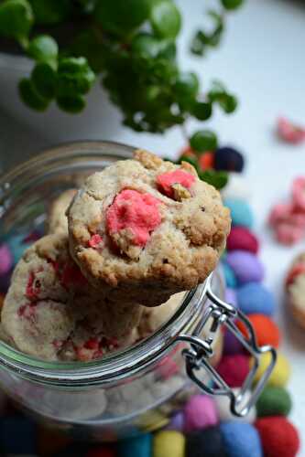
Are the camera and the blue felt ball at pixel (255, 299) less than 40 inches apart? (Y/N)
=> Y.
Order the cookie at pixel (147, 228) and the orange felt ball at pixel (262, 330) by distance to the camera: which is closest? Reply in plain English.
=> The cookie is closest.
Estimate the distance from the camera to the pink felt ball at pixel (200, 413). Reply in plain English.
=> I'd estimate 18.2 inches.
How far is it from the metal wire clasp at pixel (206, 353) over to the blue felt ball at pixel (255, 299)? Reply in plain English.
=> About 3.5 inches.
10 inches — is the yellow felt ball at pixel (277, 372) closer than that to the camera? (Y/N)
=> N.
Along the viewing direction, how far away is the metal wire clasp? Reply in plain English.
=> Around 16.0 inches.
